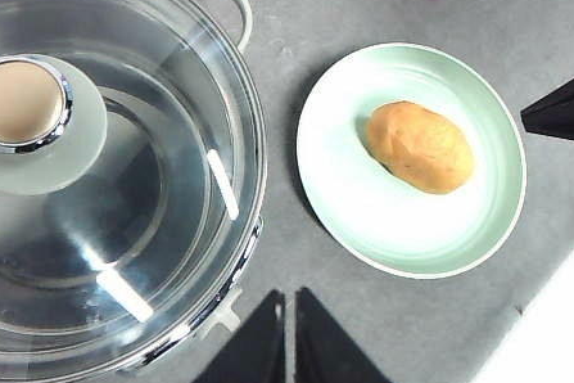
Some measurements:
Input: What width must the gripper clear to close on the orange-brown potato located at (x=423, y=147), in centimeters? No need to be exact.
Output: 6 cm
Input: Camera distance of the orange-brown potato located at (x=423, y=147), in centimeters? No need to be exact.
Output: 46 cm
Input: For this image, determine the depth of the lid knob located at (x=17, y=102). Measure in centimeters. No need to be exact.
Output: 26 cm
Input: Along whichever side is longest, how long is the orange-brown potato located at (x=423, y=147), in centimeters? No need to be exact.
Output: 9 cm
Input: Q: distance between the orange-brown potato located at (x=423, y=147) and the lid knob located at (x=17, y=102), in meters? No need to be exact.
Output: 0.30 m
